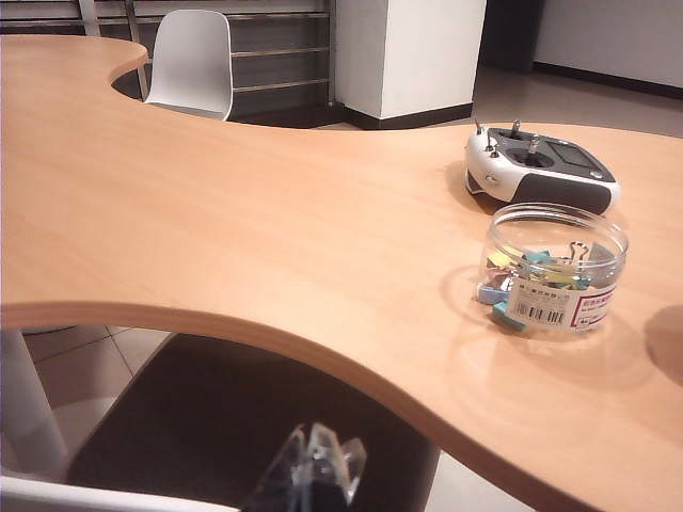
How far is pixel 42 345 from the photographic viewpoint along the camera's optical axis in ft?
4.916

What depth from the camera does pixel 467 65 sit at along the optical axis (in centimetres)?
381.1

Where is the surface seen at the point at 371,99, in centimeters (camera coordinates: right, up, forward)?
(15.7, 115.4, 354.9)

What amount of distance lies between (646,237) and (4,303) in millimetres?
592

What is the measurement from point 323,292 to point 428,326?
3.62 inches

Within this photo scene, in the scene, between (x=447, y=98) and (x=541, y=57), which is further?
(x=541, y=57)

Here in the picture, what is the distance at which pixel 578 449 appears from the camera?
0.277 metres

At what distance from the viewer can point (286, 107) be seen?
364.4cm

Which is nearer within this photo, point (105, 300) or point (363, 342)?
point (363, 342)

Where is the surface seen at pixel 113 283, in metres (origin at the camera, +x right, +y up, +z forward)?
(-0.198, -0.022, 0.408)

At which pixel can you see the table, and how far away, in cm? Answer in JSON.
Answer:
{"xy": [213, 235], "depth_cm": 48.3}

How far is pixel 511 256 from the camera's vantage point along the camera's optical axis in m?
0.346

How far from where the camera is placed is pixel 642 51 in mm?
4830

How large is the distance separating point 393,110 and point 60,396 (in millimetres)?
2908

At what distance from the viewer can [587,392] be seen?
315 millimetres

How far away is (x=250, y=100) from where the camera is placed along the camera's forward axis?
3445 mm

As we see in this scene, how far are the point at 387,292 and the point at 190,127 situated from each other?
1.768 ft
